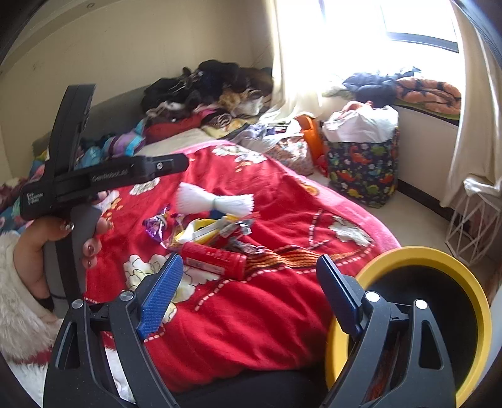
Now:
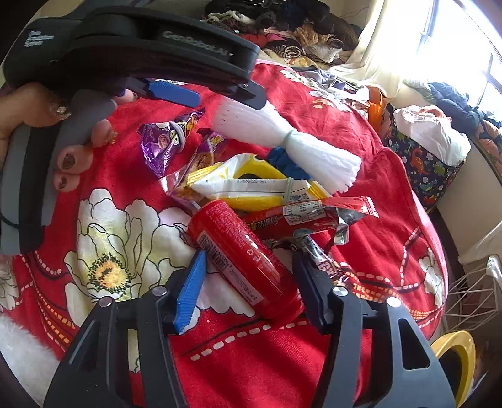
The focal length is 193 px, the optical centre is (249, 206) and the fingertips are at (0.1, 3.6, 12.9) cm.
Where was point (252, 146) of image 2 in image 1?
[200, 213]
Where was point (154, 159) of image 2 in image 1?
[155, 235]
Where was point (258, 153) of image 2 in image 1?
[203, 216]
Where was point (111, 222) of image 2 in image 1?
[143, 268]
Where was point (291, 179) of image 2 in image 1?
[219, 220]
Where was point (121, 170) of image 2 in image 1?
[140, 245]
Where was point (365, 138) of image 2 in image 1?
[272, 175]
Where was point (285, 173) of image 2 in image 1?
[218, 218]
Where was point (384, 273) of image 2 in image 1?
[293, 243]
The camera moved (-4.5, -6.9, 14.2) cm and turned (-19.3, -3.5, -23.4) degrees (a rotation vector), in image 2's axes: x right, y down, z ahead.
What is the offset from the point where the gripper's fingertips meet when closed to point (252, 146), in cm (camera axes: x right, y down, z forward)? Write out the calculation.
Same point in image 1: (200, 213)
Lens distortion: small
Without the rotation = (200, 213) rotated by (19.3, 3.5, 23.4) degrees = (224, 129)
Shift in x = 224 - 252 = -28 px
Pixels from centre = 224 - 249 = -25 px
Depth = (focal length * move right - pixels from centre * move ahead) / shift = (193 * (-4.5) - (-25) * 14.2) / (-28) = (-868.5 - (-355)) / (-28) = -513.5 / (-28) = 18.3 cm
Right of the camera = (x - centre x) * depth / focal length = (252 - 249) * 18.3 / 193 = 0.3 cm
Down from the camera = (y - centre y) * depth / focal length = (146 - 206) * 18.3 / 193 = -5.7 cm
From the fingertips = (right, down, depth) - fingertips = (0.3, -5.7, 18.3) - (0.1, 3.6, 12.9) = (0.2, -9.3, 5.4) cm
Would the fingertips close on that exact spot? no
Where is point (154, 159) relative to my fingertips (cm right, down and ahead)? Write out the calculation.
Same point in image 1: (155, 235)
Lens distortion: too large to triangulate
Estimated depth ~ 13.3 cm
Right of the camera ~ -7.4 cm
Down from the camera ~ -3.6 cm
From the fingertips = (right, down, depth) - fingertips = (-7.4, -3.6, 13.3) - (0.1, 3.6, 12.9) = (-7.5, -7.2, 0.4) cm
Would the fingertips close on that exact spot? no
